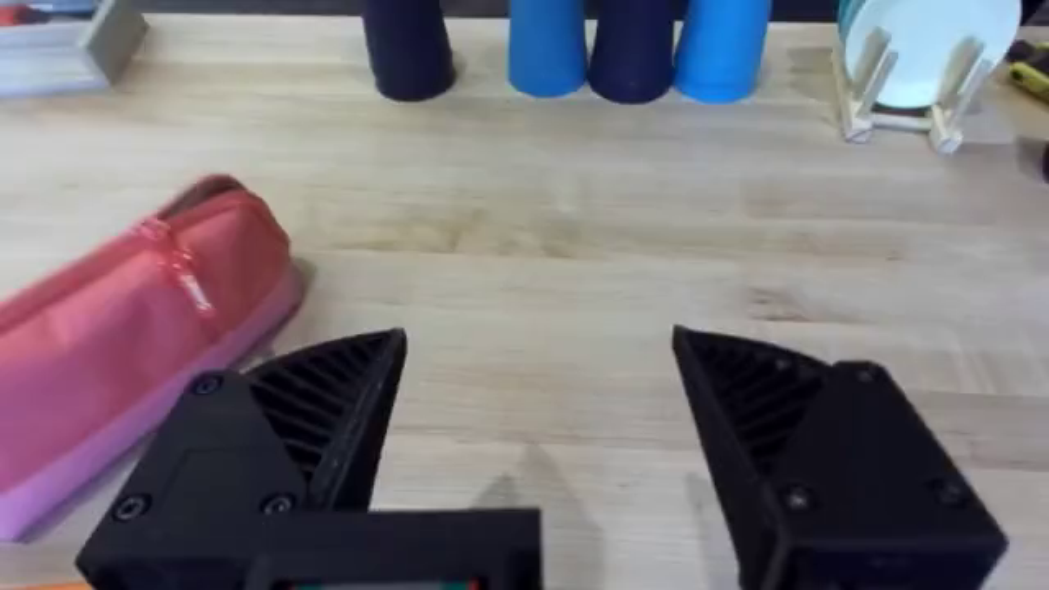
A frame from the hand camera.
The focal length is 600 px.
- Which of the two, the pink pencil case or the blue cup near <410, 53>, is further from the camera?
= blue cup
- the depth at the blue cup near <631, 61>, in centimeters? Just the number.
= 50.1
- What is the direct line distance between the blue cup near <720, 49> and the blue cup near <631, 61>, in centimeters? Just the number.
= 7.2
